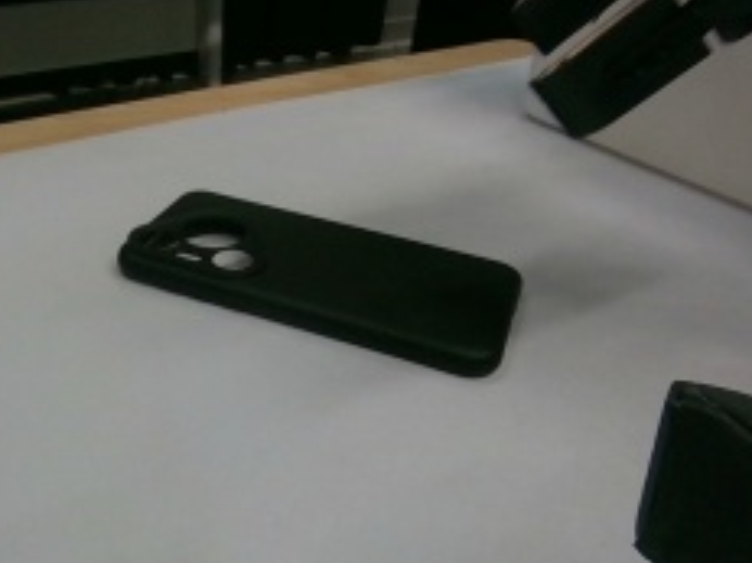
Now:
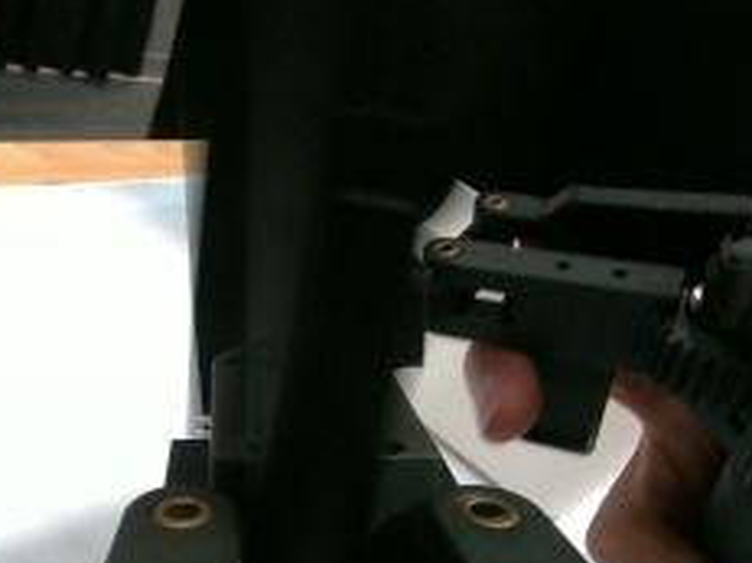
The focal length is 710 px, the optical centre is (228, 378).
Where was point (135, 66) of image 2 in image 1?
[375, 36]
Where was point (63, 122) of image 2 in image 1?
hidden
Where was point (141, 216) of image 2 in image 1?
[448, 97]
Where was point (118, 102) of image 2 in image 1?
hidden
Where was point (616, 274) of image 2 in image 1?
out of view
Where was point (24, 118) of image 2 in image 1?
hidden
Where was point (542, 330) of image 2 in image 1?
out of view
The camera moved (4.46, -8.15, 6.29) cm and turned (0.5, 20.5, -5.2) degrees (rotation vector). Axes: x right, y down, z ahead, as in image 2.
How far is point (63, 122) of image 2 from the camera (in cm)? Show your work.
Same point in image 1: hidden, so can't triangulate
Depth by eye ~ 218.9 cm
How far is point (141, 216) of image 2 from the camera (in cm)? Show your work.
Same point in image 1: (448, 97)
Lens distortion: small
With the camera's turn undone = (448, 97) rotated by (-0.5, -20.5, 5.2) degrees = (210, 126)
Shift in y = 126 - 216 = -90 px
Pixels from centre = 126 - 378 = -252 px
Depth = (focal length * move down - pixels from centre * move ahead) / shift = (710 * (-8.15) - (-252) * 6.29) / (-90) = (-5786.5 - (-1585.08)) / (-90) = -4201.42 / (-90) = 46.7 cm
